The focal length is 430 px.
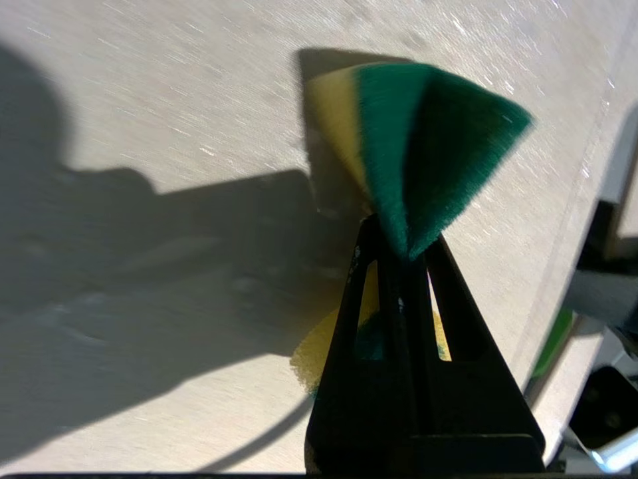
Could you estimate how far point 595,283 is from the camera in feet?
0.586

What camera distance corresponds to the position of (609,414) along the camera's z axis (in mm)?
217

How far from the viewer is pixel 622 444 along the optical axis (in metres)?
0.206

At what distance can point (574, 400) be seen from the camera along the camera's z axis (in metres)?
0.224

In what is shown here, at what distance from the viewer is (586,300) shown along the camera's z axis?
18.3cm

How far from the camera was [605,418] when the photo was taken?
0.217 metres
